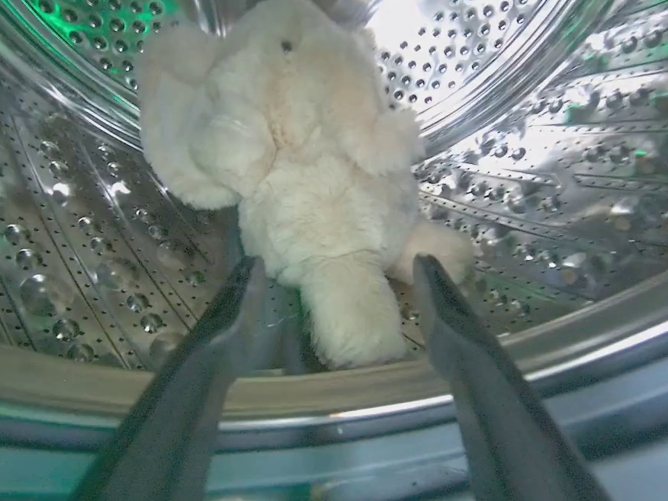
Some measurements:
Is the spot at (607, 348) less than 72 mm from the camera?
=> no
How far is the spot at (605, 345) to the spot at (649, 335)? Roughly is fine.
=> 15 mm
Straight-line distance, the spot at (607, 348) to the spot at (653, 445)? Roughly is fine.
=> 35 mm
camera to the spot at (281, 403) distance pls
Roughly is fine.
=> 132 mm
